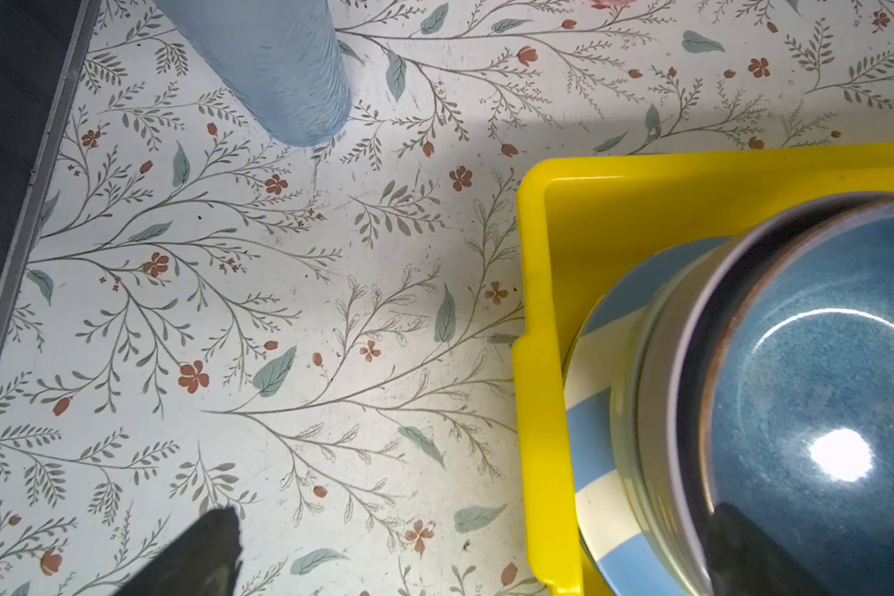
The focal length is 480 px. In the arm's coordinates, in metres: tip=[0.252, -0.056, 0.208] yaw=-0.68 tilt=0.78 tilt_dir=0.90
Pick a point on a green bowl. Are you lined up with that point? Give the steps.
Green bowl: at (632, 417)
Where the gripper would land, going straight down: (464, 462)
Error right in the picture ≈ 0.063 m
Error up in the picture ≈ 0.022 m
Picture right, in the arm's axes = (cos(yaw), sin(yaw)) = (cos(-0.68), sin(-0.68)) = (0.778, -0.629)
Picture up, in the arm's axes = (-sin(yaw), cos(yaw)) = (0.629, 0.778)
Move = error right × picture right + error up × picture up = 0.063 × (0.778, -0.629) + 0.022 × (0.629, 0.778) = (0.063, -0.023) m
Goal = tip + move = (0.252, -0.056) + (0.063, -0.023) = (0.315, -0.079) m
Distance to move = √(0.063² + (-0.023)²) = 0.067 m
Lined up (within 0.02 m)? 0.067 ≥ 0.02, so no
